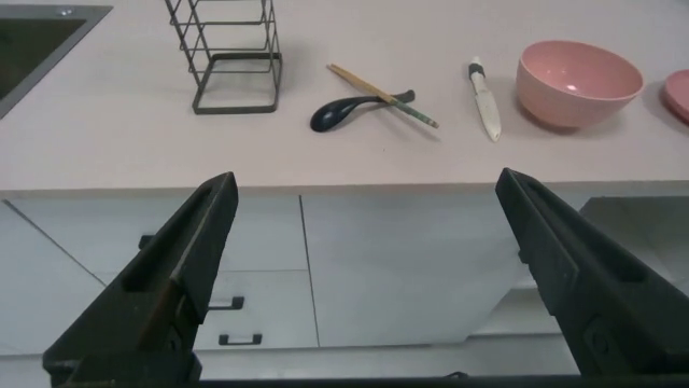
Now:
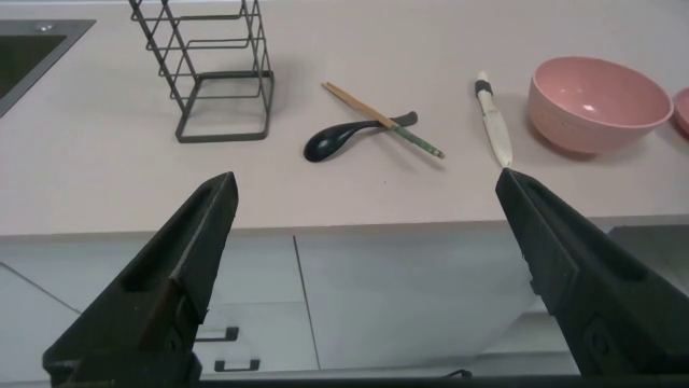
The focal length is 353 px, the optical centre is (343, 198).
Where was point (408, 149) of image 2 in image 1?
[406, 122]
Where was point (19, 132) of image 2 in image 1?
[47, 103]
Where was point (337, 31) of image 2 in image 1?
[341, 20]
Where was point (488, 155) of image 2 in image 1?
[479, 129]
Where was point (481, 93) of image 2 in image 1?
[474, 75]
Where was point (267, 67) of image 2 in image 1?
[276, 49]
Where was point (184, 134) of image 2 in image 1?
[200, 106]
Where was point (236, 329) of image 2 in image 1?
[241, 299]
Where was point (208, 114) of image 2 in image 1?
[222, 90]
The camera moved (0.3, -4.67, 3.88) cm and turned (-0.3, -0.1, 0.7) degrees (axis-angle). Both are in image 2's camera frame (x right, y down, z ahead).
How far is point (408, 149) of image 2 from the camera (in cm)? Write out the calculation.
Same point in image 1: (406, 122)
Lens distortion: small
Without the rotation = (406, 122) rotated by (0.3, 0.1, -0.7) degrees = (406, 119)
Disparity in y = 119 - 149 = -30 px
Pixels from centre = 119 - 198 = -79 px
Depth = (focal length · move down - pixels from centre · move ahead) / disparity = (353 · (-4.67) - (-79) · 3.88) / (-30) = (-1648.51 - (-306.52)) / (-30) = -1341.99 / (-30) = 44.7 cm
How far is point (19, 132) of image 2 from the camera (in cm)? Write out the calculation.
Same point in image 1: (47, 103)
Lens distortion: small
Without the rotation = (47, 103) rotated by (0.3, 0.1, -0.7) degrees = (46, 105)
Disparity in x = 46 - 19 = 27 px
Pixels from centre = 46 - 343 = -297 px
Depth = (focal length · move right - pixels from centre · move ahead) / disparity = (353 · 0.3 - (-297) · 3.88) / 27 = (105.9 - (-1152.36)) / 27 = 1258.26 / 27 = 46.6 cm
